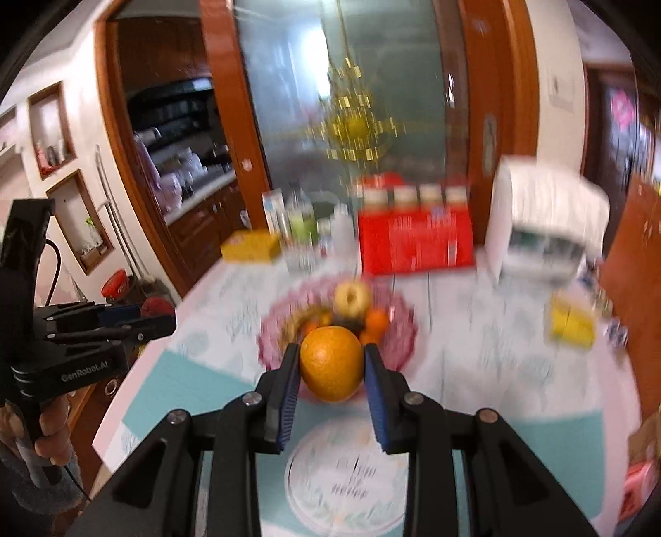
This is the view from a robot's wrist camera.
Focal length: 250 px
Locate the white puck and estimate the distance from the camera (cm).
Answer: The camera can't see the white puck from here.
Roughly how far is the surface at <396, 314> from the surface at <426, 354> in the actual scene? Reply in plain English.
Answer: 9.5 centimeters
Find a yellow apple. Give the pixel, then the depth in cm.
Answer: <352, 298>, 46.4 centimeters
